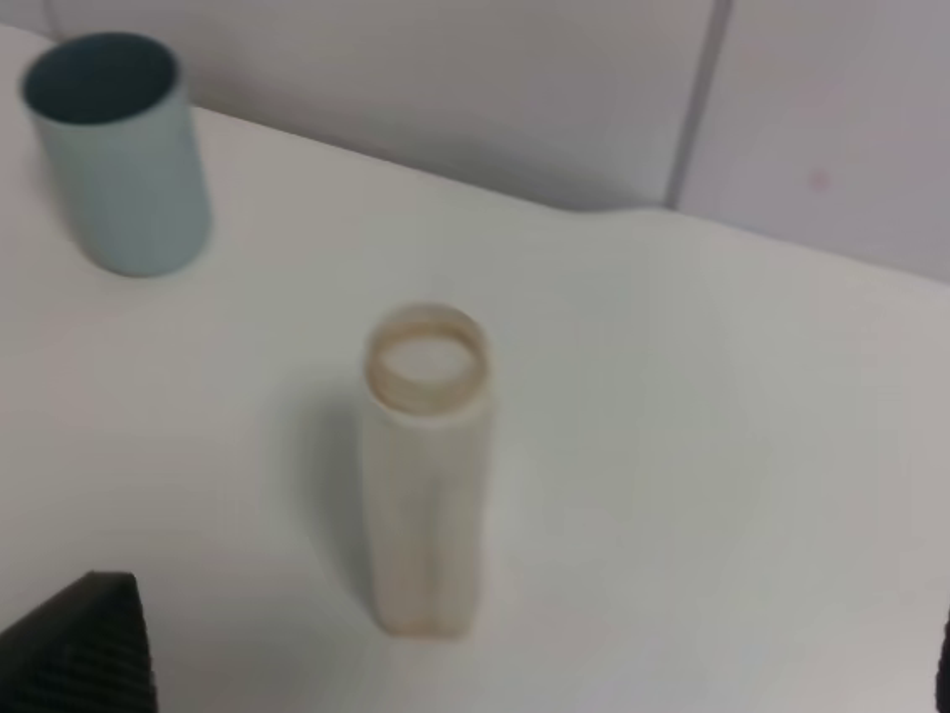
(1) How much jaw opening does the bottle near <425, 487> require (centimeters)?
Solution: roughly 4.1 centimeters
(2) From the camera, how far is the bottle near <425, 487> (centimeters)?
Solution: Depth: 30.7 centimeters.
